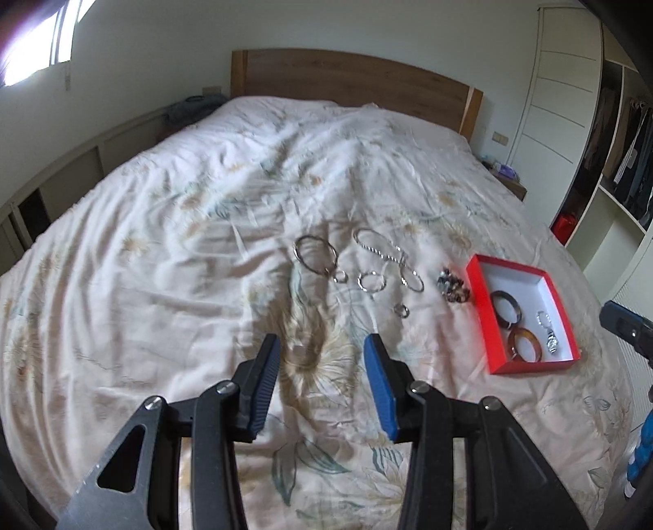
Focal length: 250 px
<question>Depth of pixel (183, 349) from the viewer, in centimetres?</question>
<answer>23.1 cm</answer>
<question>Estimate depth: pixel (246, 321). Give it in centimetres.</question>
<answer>25.5 cm</answer>
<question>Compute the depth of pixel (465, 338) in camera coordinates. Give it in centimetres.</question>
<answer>30.1 cm</answer>
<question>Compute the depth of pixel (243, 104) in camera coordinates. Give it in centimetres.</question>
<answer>115.5 cm</answer>
